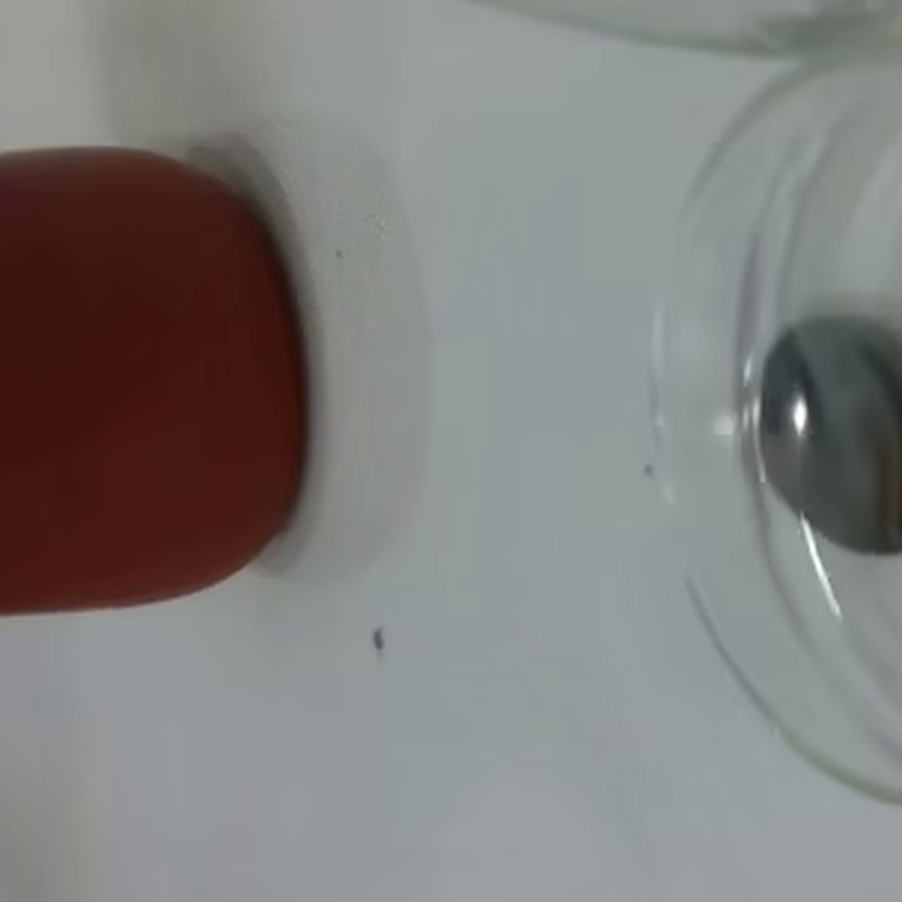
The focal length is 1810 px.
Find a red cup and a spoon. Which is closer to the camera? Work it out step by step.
Red cup: pixel (37, 355), depth: about 32.4 cm
Spoon: pixel (858, 436), depth: about 19.7 cm
Depths: 19.7 < 32.4
Closer: spoon
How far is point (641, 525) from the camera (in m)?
0.257
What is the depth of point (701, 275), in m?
0.236
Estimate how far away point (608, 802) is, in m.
0.276
